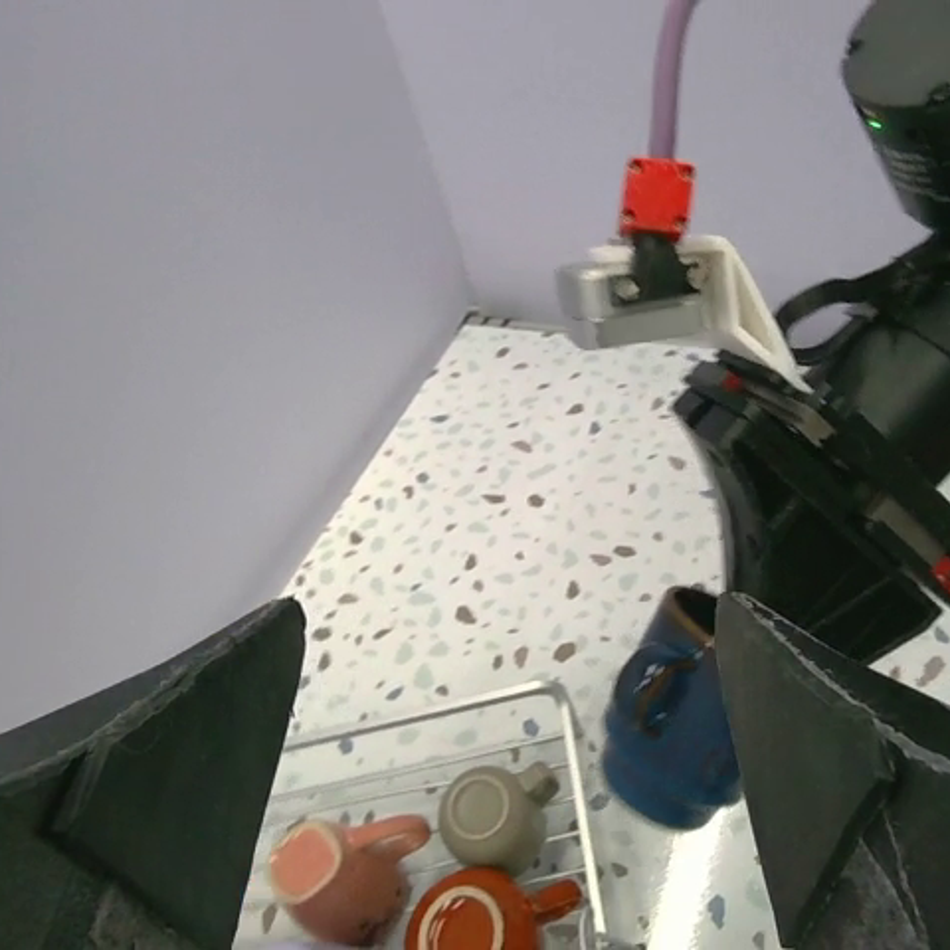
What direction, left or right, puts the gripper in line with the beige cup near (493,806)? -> Going by the photo, left.
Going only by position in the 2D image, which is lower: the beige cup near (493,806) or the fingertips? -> The beige cup near (493,806) is lower in the 2D image.
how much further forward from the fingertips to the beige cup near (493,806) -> About 8.9cm.
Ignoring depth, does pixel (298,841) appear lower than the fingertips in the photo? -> Yes.
